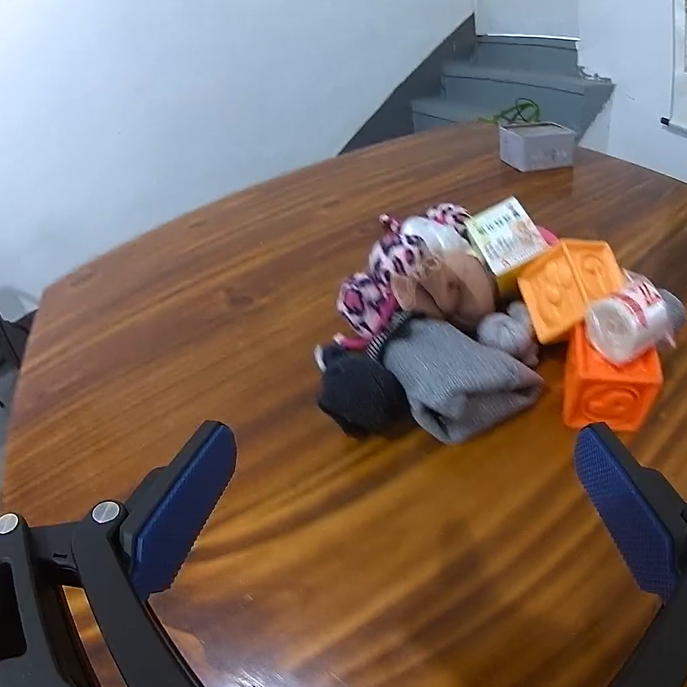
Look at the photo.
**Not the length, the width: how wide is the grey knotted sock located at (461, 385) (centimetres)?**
6.4

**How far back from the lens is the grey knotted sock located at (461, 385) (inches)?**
9.0

